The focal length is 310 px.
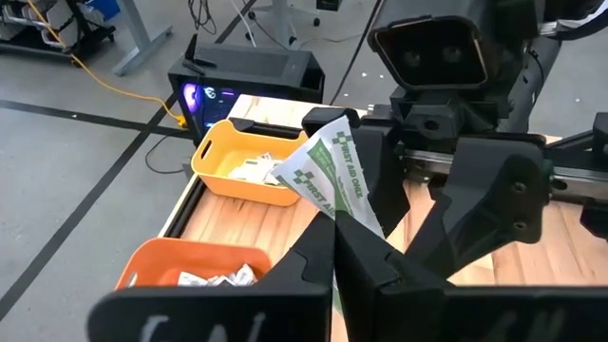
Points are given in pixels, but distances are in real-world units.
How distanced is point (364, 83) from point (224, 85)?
1.372m

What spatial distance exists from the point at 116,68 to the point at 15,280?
5.355ft

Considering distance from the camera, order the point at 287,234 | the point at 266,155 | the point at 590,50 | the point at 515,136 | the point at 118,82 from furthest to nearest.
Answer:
the point at 590,50
the point at 118,82
the point at 266,155
the point at 287,234
the point at 515,136

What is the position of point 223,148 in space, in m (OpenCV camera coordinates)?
(-0.170, -0.052, 0.632)

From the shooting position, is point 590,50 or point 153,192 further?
point 590,50

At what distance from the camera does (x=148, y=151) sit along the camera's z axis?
5.965 feet

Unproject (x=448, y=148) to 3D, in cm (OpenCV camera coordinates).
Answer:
(7.6, -1.3, 16.3)

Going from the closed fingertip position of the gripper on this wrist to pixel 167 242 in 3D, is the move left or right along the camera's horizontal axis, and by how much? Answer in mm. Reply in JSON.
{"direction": "left", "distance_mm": 214}

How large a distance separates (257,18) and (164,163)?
1679 mm

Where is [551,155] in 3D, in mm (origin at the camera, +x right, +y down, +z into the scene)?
(107, -8, 133)

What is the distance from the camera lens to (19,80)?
7.449 ft

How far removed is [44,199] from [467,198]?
6.795 feet

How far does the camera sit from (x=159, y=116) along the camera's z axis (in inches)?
79.58

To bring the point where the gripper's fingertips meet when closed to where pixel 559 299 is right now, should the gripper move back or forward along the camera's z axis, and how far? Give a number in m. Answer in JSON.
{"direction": "back", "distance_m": 0.076}

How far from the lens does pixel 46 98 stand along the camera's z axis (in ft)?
7.033

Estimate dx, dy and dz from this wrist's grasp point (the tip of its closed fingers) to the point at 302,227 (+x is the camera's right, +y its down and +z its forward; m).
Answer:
(-0.017, 0.076, 0.436)

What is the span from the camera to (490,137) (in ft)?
0.432

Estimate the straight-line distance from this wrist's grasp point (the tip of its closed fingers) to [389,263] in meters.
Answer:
0.043

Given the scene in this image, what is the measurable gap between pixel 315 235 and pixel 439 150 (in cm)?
11.3

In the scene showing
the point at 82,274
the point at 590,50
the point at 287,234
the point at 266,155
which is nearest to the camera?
the point at 287,234

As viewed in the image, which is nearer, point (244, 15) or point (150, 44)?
point (150, 44)

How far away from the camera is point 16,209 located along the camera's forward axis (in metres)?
1.563

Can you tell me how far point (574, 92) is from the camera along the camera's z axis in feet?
6.835

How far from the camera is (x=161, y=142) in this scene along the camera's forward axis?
73.42 inches

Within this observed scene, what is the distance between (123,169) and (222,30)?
153.6 centimetres

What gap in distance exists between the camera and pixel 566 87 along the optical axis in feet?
6.938

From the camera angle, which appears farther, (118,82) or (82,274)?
(118,82)
